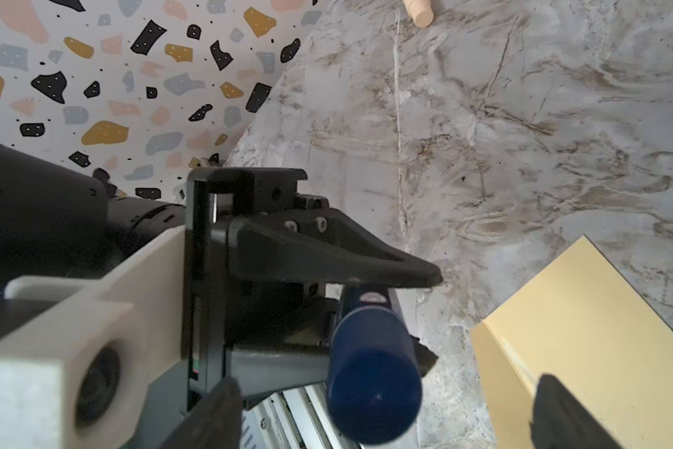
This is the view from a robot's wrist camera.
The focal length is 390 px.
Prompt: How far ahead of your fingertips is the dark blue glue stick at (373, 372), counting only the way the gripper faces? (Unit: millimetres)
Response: 9 mm

